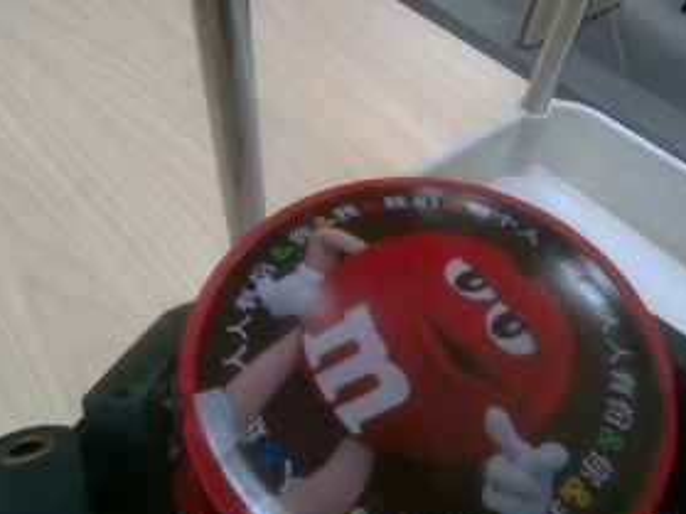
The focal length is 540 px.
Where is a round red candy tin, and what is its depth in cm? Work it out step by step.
Pixel: (424, 372)
Opposite edges: (178, 382), (670, 382)
Size in the image = 670 − 178 = 492 px
True size ≈ 6.7 cm
Distance = focal length × true size / size in the image = 540 × 6.7 / 492 = 7.4 cm
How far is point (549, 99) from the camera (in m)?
0.230
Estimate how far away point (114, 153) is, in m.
0.319
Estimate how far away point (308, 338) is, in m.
0.075
